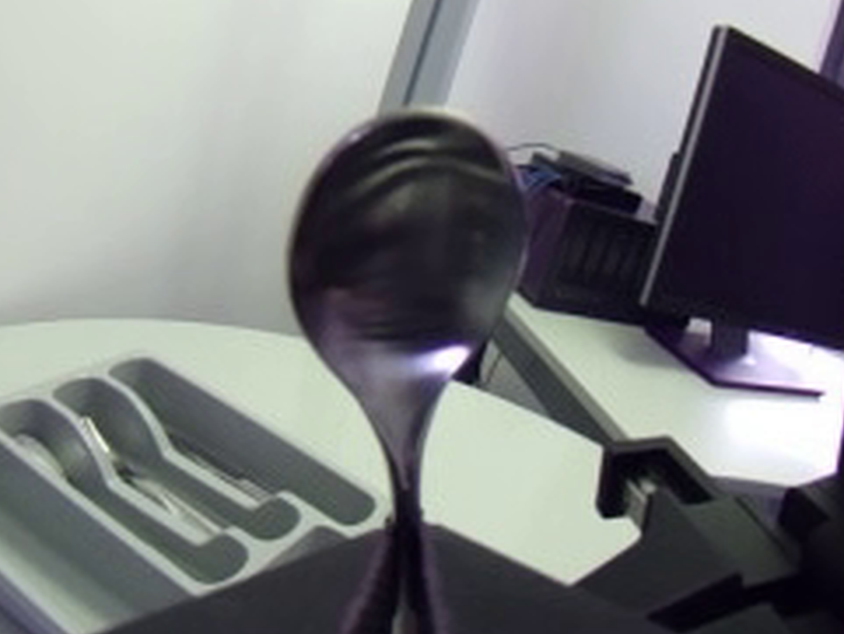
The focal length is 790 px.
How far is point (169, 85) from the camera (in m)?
0.860
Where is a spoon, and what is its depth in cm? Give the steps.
Position in the image: (404, 257)
Opposite edges: (293, 279), (473, 349)
Apparent size = √((473 - 293)² + (349 - 279)²) = 193 px
Physical size ≈ 2.4 cm
Distance from the camera = focal length × physical size / apparent size = 790 × 2.4 / 193 = 9.8 cm
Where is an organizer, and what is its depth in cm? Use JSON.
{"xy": [117, 436], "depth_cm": 61.1}
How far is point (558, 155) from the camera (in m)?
1.404
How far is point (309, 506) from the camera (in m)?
0.564
